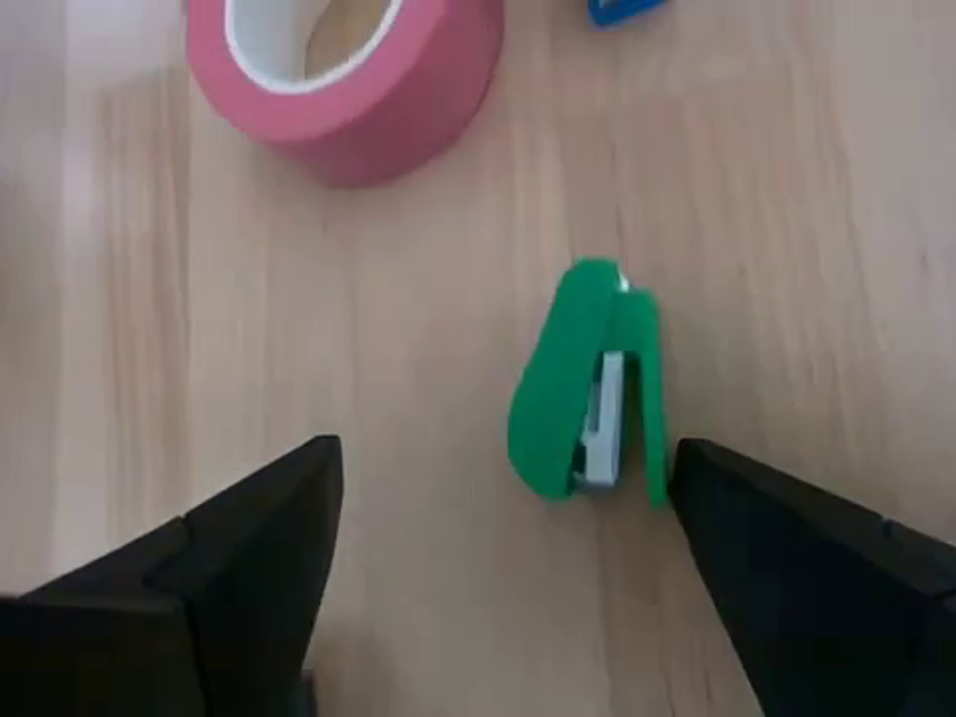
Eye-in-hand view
[request] Sweeping a vertical line from the image's left edge toward its right, would it reach the pink tape roll at x=345, y=72 before the small green stapler at x=590, y=389?
[reply] Yes
[request] Trimming the picture from its left side, which would disappear sooner: the pink tape roll at x=345, y=72 or the small green stapler at x=590, y=389?
[reply] The pink tape roll
